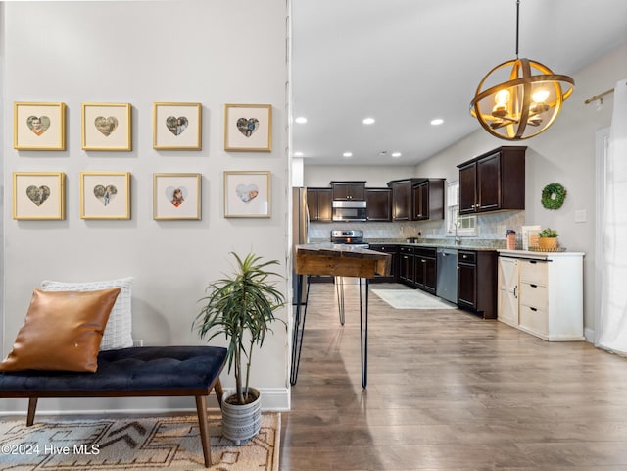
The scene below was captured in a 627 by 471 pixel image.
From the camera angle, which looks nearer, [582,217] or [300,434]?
[300,434]

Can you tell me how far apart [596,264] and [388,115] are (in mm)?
3167

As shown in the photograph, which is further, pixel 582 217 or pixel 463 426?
pixel 582 217

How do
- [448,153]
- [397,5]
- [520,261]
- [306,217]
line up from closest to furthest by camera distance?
[397,5] < [520,261] < [306,217] < [448,153]

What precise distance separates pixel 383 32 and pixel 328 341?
2963 mm

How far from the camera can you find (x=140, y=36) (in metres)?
1.98

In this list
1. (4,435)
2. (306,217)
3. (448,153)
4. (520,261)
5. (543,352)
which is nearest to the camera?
(4,435)

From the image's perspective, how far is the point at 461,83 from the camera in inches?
151

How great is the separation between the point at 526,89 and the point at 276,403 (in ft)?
7.92

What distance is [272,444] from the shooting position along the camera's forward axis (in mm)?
1658

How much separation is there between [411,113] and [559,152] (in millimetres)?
1945

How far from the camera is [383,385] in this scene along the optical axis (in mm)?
2340

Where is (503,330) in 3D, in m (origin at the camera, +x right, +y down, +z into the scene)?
(2.22, 1.11, 3.80)

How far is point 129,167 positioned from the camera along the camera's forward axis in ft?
6.53

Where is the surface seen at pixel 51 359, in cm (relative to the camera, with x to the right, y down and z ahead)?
(-122, 58, 151)

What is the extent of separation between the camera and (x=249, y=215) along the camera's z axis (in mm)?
1995

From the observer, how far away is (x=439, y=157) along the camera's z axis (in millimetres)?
7066

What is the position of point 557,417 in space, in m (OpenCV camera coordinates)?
(1.45, 1.07, 1.92)

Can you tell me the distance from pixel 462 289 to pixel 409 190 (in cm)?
334

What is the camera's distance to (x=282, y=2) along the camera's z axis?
78.0 inches

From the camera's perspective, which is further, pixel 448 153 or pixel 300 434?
pixel 448 153

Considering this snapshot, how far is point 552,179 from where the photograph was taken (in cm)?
387

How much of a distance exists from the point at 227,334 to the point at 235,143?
1114 millimetres
